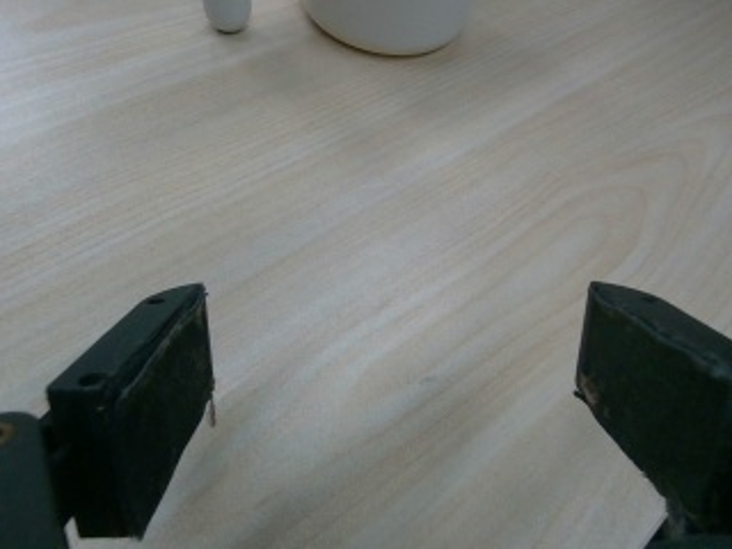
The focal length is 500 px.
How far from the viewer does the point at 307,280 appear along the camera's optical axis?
136mm

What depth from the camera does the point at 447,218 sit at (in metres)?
0.16

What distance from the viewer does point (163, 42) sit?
182 millimetres

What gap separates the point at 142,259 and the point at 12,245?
0.03 metres

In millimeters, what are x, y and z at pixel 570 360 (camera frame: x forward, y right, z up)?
(135, 55, -23)

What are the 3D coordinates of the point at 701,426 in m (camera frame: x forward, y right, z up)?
(0.068, 0.046, -0.021)

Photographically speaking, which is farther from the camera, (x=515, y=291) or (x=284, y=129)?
(x=284, y=129)

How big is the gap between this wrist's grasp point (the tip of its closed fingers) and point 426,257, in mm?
37

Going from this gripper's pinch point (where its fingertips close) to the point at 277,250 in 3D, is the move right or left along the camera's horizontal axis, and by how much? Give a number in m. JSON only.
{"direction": "left", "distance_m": 0.033}

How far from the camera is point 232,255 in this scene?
0.448ft

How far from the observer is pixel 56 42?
0.17m

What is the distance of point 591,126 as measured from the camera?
0.19m

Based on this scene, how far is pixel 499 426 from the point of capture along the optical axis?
12.2cm

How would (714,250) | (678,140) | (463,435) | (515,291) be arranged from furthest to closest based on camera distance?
(678,140), (714,250), (515,291), (463,435)

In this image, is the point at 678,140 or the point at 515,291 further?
the point at 678,140

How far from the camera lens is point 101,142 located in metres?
0.15

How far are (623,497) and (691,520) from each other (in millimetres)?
52

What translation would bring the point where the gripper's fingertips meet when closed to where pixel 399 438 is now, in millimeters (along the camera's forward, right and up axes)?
(4, 0, -32)

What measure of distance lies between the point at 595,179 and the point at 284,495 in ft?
0.48

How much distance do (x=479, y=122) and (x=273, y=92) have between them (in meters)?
0.08

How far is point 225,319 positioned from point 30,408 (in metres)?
0.05

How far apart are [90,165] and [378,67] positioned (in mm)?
111

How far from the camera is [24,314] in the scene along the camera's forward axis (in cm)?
11.8

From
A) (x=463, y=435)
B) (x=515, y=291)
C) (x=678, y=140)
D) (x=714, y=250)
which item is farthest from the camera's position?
(x=678, y=140)

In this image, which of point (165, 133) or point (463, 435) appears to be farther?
point (165, 133)

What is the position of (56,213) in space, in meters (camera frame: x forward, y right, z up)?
(0.135, -0.086, 0.017)

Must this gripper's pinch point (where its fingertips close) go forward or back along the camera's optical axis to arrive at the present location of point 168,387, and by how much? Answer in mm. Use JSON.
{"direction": "back", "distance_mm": 40}
